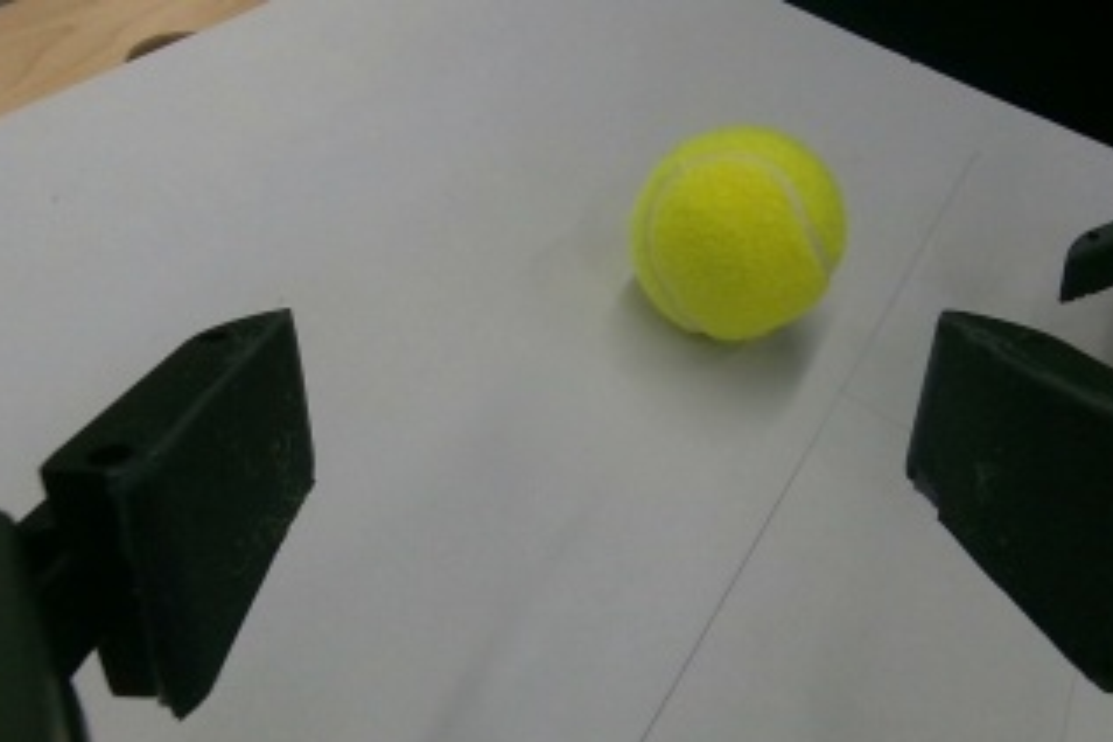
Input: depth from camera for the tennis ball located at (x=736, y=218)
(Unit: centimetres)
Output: 21.6cm.
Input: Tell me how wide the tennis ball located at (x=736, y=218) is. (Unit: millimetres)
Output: 64mm.
